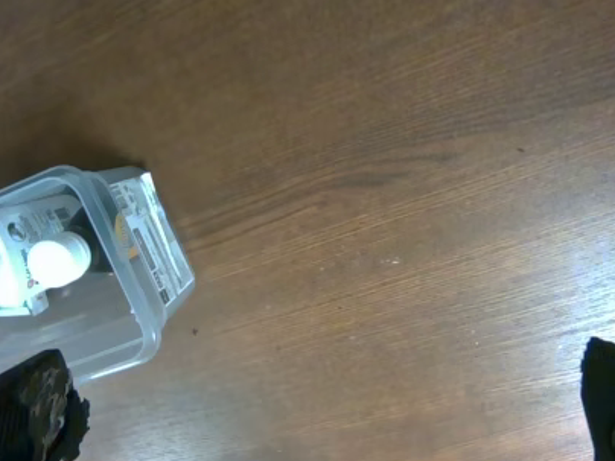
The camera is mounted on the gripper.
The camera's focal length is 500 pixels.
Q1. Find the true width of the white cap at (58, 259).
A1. 3.6cm

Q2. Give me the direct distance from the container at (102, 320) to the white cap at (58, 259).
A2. 16.1cm

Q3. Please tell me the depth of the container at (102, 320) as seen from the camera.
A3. 42.7cm

